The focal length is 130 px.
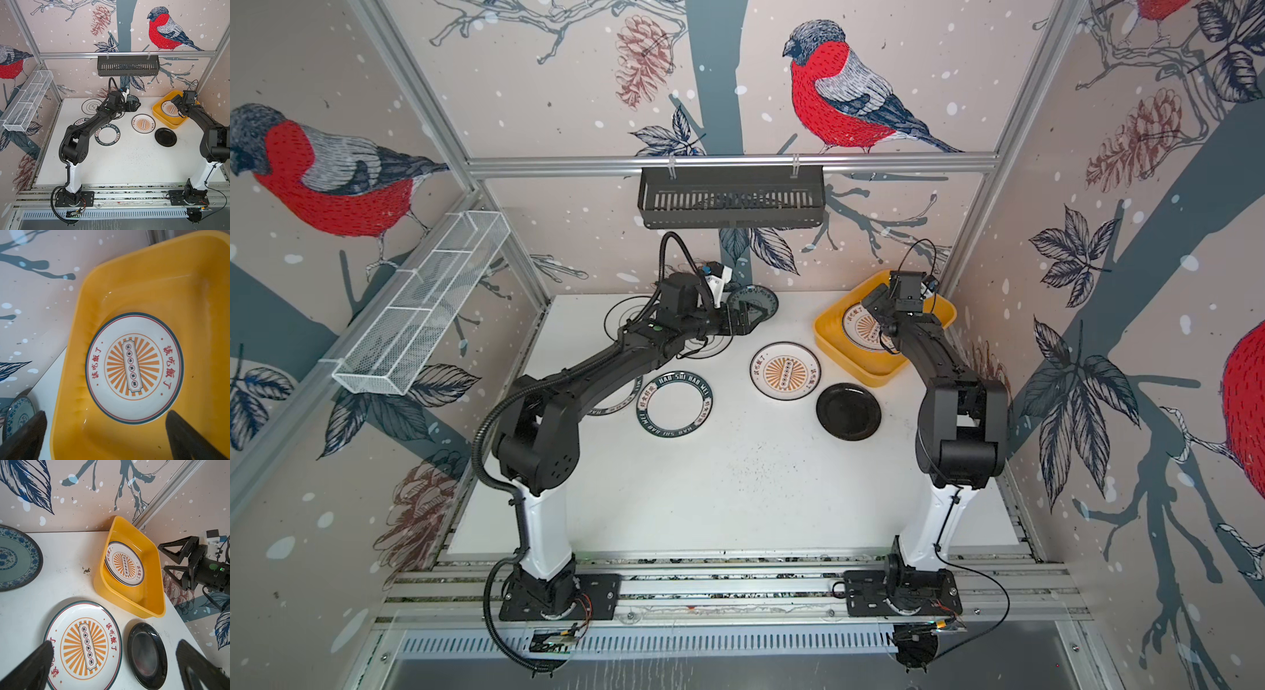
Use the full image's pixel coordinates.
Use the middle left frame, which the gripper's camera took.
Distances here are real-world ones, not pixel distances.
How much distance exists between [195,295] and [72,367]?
0.821 feet

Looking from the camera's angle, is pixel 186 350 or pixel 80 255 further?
pixel 80 255

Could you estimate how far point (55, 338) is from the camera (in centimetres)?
33.7

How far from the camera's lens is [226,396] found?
0.164 meters

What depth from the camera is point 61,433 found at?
221 mm

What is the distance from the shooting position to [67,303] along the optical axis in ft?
0.974

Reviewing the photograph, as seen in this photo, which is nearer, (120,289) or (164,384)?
(164,384)

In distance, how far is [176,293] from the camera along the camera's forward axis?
24.4cm

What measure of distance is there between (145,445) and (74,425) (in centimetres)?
13.2

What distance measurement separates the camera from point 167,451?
0.654 ft

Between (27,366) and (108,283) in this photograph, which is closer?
(108,283)

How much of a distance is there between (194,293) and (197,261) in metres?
0.045

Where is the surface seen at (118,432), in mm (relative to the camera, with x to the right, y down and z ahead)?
(5, 147, 235)

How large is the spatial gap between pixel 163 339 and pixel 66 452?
0.792ft

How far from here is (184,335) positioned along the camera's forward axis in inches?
8.84

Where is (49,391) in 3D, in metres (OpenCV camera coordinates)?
(-0.177, 0.117, 0.339)

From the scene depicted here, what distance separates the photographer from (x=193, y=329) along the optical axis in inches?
8.70
